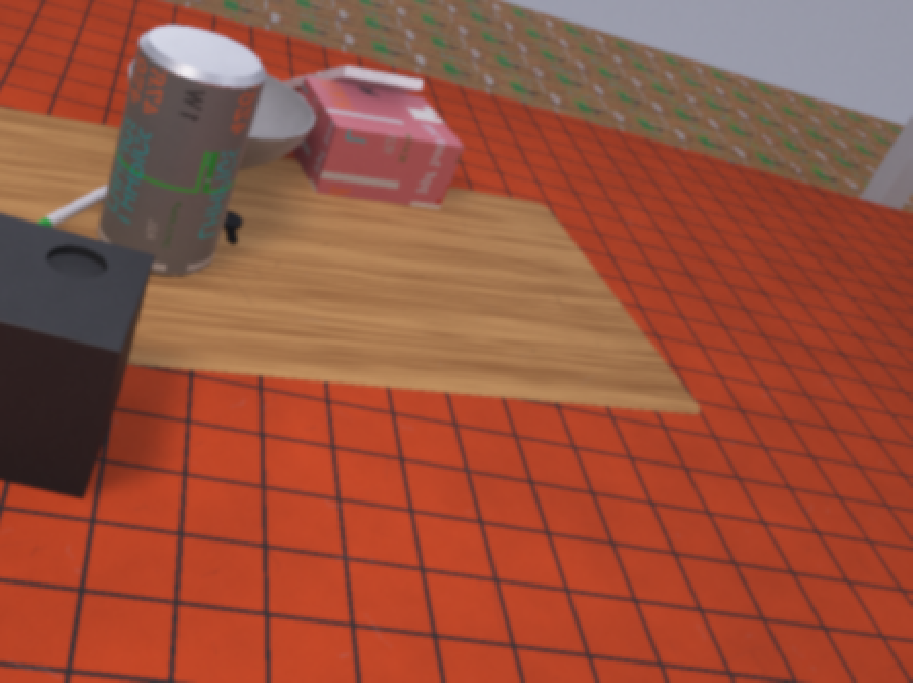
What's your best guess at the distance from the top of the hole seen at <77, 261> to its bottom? 0.004 m
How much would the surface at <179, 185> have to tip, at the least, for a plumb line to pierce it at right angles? 90°
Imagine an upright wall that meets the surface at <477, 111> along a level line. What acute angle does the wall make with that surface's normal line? 0°
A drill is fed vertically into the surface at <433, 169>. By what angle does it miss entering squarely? 90°
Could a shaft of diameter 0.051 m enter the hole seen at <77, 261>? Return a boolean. False
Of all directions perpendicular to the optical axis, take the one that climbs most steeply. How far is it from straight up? 30°
